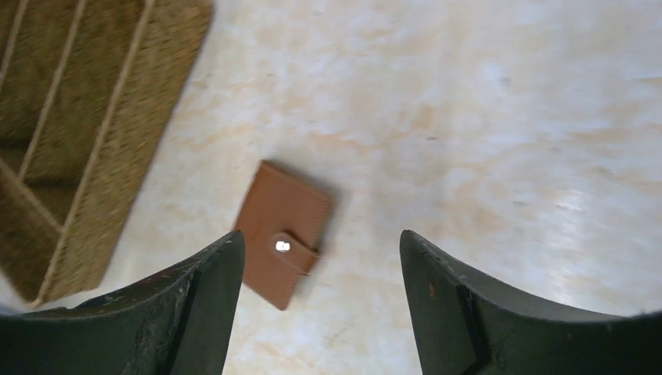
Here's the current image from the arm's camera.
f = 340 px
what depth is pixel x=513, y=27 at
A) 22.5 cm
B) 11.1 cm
A) 22.5 cm

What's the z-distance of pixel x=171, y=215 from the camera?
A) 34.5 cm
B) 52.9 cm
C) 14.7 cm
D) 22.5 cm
A) 34.5 cm

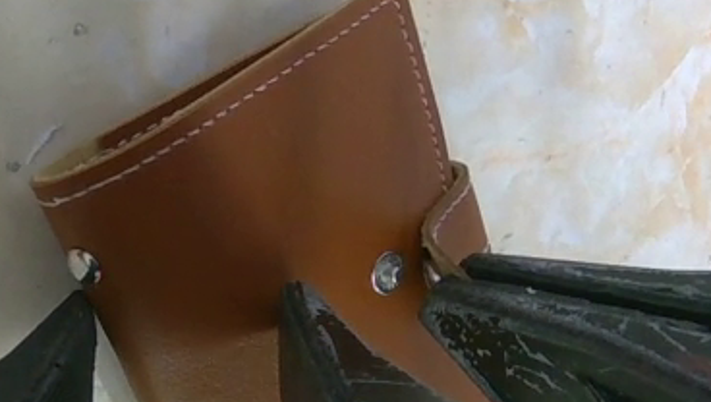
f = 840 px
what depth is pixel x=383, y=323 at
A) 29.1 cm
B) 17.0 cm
B) 17.0 cm

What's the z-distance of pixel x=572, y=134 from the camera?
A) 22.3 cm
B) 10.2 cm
A) 22.3 cm

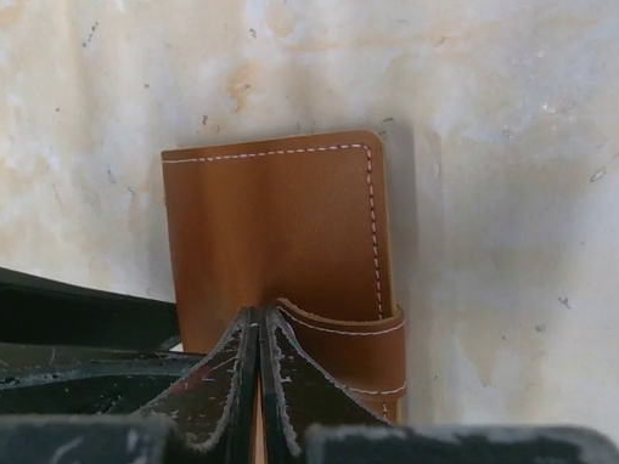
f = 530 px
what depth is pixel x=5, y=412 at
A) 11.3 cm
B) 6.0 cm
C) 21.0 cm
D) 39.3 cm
A) 11.3 cm

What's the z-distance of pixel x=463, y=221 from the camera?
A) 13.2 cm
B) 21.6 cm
A) 13.2 cm

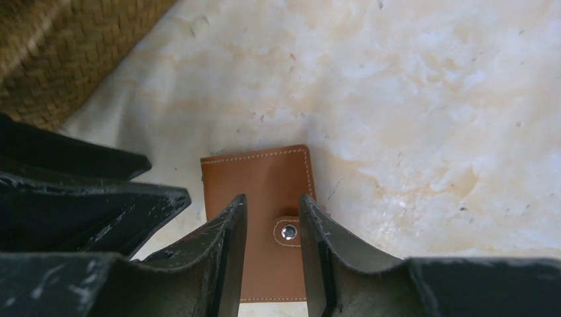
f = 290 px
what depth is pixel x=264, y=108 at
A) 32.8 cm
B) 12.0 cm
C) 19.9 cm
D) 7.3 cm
C) 19.9 cm

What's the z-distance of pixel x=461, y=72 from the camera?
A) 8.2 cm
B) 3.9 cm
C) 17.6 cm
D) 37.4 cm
C) 17.6 cm

